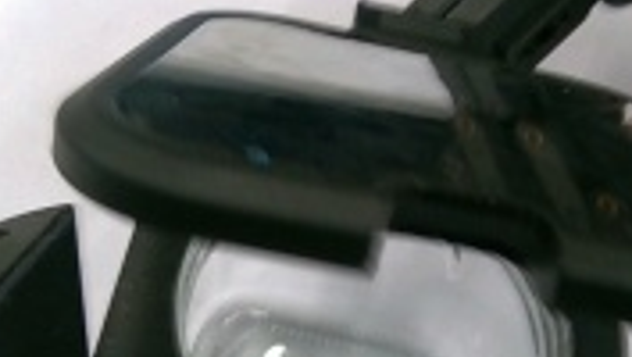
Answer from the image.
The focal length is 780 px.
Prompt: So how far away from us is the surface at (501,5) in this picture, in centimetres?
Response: Roughly 16.0 cm

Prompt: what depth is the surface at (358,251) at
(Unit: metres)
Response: Roughly 0.082 m

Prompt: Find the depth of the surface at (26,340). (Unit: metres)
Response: Roughly 0.082 m

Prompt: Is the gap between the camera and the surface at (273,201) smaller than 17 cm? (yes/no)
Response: Yes

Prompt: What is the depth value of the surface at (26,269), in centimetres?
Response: Roughly 8.2 cm

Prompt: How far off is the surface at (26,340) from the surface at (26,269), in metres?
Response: Roughly 0.008 m

